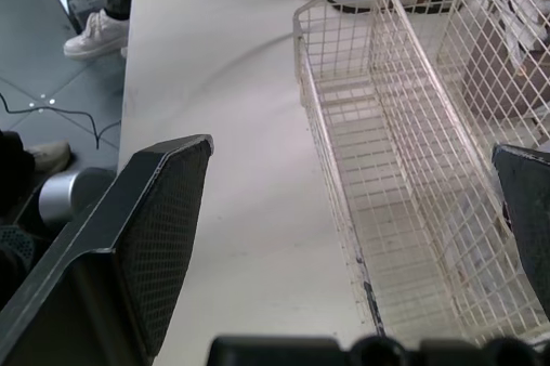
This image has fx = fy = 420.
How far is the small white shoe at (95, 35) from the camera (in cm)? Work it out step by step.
Physical span: about 10.6 cm
Edges: (89, 16), (102, 54)
Span in pixels = sqrt((102 - 89)^2 + (54 - 16)^2) = 40 px
Distance from the camera = focal length * physical span / span in pixels = 420 * 10.6 / 40 = 111.3 cm
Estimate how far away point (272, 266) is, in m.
0.315
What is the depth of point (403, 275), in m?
0.310
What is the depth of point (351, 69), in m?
0.426
